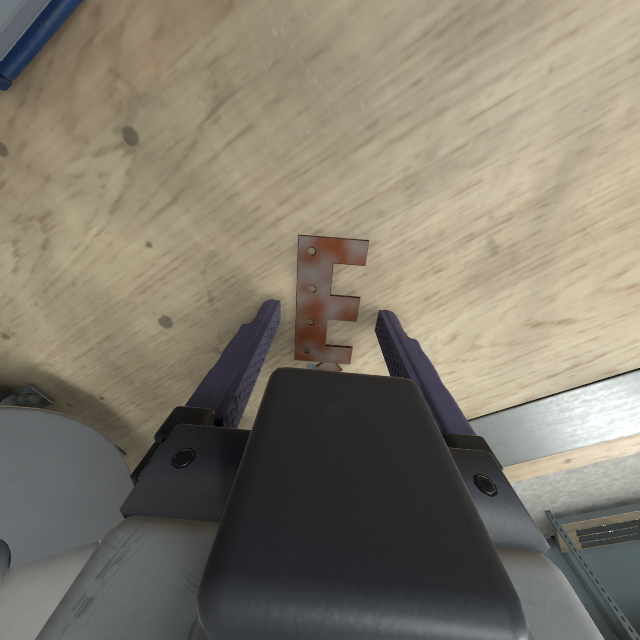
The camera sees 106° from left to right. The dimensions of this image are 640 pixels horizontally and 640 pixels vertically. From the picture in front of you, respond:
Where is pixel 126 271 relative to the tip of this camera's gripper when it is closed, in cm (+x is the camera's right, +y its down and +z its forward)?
(-14.7, -3.2, 0.6)

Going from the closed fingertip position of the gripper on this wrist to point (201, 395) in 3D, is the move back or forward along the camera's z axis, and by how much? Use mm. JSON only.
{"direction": "back", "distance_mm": 86}

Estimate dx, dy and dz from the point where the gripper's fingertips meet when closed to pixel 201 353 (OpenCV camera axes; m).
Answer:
(-0.108, 0.032, 0.037)

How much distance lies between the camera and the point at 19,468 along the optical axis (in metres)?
0.159

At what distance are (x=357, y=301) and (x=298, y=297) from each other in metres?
0.043

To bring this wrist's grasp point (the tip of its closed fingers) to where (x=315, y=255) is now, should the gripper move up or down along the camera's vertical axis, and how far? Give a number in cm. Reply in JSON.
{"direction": "up", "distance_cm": 4.1}

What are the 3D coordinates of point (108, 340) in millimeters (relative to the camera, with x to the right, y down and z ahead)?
(-179, 17, 203)

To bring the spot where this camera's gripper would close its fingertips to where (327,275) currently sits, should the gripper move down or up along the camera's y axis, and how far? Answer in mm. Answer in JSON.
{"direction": "up", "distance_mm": 28}

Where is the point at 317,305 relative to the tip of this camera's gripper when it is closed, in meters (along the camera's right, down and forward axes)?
(-0.008, -0.008, 0.010)

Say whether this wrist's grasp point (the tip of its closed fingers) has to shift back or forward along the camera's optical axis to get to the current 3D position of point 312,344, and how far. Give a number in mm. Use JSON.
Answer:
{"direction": "forward", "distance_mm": 25}

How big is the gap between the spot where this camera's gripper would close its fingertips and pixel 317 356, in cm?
4.5

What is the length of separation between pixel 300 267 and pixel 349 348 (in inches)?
2.96

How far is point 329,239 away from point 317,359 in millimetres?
96

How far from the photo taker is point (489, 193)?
14.5cm

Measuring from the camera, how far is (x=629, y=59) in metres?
0.117

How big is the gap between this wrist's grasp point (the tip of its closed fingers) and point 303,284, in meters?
0.029

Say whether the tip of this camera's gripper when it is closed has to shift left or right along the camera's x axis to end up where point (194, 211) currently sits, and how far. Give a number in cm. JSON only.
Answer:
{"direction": "left", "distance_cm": 8.7}

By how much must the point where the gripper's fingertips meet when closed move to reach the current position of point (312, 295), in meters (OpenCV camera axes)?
(-0.012, -0.015, 0.007)

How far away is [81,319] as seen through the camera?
195 millimetres

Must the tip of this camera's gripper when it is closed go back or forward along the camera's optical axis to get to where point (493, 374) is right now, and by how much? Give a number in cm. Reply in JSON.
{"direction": "forward", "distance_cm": 3.6}
